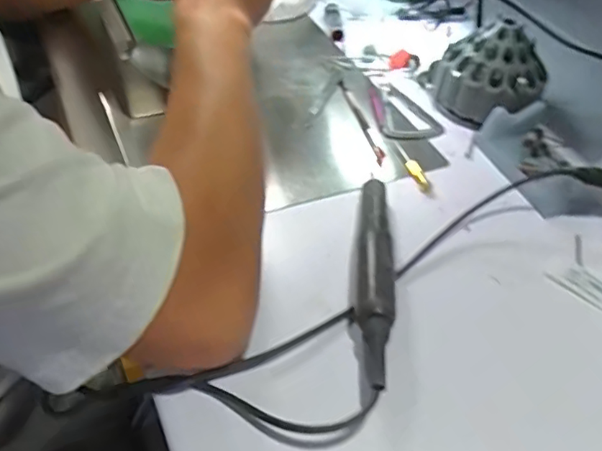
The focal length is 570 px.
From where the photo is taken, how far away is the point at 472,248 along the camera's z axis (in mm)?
437

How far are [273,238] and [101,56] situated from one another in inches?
11.13

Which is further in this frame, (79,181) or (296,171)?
(296,171)

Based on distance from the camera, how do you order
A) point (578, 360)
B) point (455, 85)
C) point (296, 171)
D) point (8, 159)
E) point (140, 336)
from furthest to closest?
1. point (455, 85)
2. point (296, 171)
3. point (578, 360)
4. point (140, 336)
5. point (8, 159)

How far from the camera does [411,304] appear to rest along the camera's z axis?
0.398 metres

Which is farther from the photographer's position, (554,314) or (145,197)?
(554,314)

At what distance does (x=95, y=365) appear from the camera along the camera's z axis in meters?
0.312

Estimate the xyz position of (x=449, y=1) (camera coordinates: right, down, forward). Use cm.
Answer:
(18.5, -28.0, 71.2)

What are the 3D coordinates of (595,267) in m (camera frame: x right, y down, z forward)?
(0.224, 0.032, 0.436)

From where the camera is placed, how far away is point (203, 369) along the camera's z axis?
1.109 feet

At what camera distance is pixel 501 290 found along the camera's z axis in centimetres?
41.7

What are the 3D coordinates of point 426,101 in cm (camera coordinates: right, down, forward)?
(12.6, -12.5, 57.5)

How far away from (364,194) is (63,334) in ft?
0.802

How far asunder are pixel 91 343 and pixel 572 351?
30.9cm

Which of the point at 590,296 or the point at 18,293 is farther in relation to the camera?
the point at 590,296

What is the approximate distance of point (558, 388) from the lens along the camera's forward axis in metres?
0.373

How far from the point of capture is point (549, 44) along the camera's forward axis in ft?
2.216

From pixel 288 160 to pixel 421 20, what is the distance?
0.301 metres

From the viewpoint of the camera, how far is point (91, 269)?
0.270 m

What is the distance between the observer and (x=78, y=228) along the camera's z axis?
0.877 ft

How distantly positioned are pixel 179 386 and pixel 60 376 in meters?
0.068

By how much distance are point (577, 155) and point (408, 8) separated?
0.273 meters

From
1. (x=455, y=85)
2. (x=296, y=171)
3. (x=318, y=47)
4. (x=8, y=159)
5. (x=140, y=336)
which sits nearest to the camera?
(x=8, y=159)
